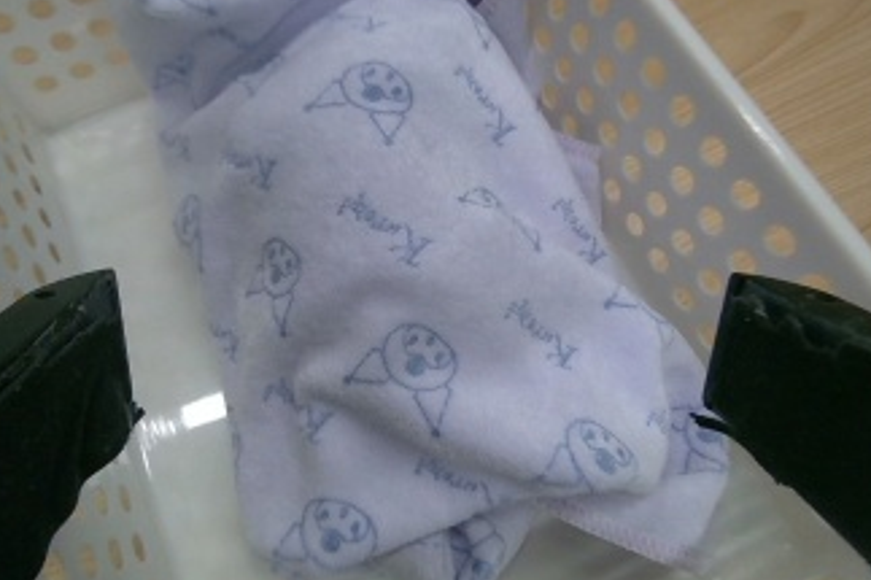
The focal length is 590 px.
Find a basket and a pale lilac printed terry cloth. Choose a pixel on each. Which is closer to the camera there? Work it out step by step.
Basket: pixel (39, 192), depth: about 22.0 cm
Pale lilac printed terry cloth: pixel (465, 387), depth: about 15.3 cm
Compare the depths: 15.3 < 22.0
Answer: pale lilac printed terry cloth
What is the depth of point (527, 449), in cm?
14.9
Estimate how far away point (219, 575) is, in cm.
19.2
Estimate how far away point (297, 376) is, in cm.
16.6
